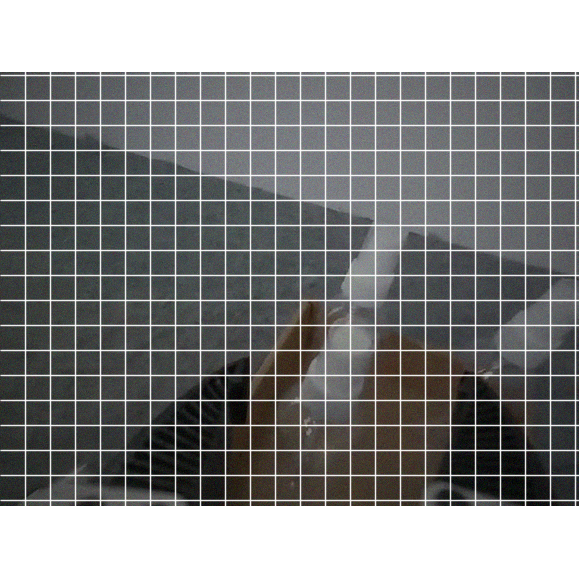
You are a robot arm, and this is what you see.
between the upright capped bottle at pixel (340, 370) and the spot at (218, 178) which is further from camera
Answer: the spot at (218, 178)
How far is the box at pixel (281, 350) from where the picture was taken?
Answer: It's about 30.4 cm away.
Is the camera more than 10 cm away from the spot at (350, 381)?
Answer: Yep.
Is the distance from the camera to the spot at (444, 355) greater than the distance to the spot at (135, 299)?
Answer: Nope.
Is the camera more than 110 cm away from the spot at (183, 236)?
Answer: Nope.
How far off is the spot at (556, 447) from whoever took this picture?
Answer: It's 32.1 cm away.
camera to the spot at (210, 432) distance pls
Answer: 10.2 cm or so.
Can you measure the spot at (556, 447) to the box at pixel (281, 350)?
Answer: 23.0 cm
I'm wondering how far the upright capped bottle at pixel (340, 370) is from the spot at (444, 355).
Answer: ~15.6 cm
